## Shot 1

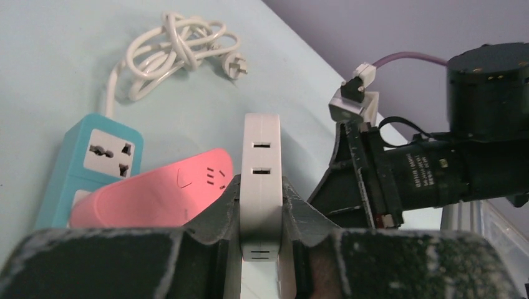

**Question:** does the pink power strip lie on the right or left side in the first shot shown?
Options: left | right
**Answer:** left

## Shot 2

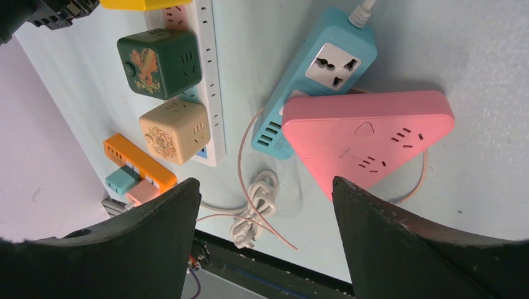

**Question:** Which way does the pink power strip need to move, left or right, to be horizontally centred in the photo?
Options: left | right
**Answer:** left

